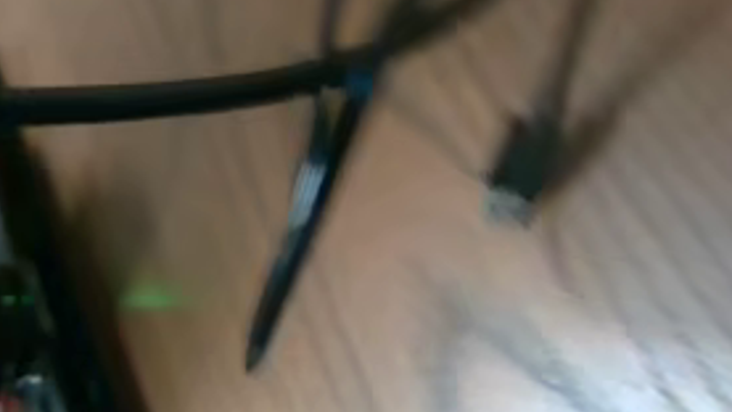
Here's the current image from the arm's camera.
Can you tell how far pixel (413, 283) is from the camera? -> ~27.1 centimeters
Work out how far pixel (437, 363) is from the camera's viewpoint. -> ~26.1 centimeters
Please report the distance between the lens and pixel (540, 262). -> ~24.3 centimeters
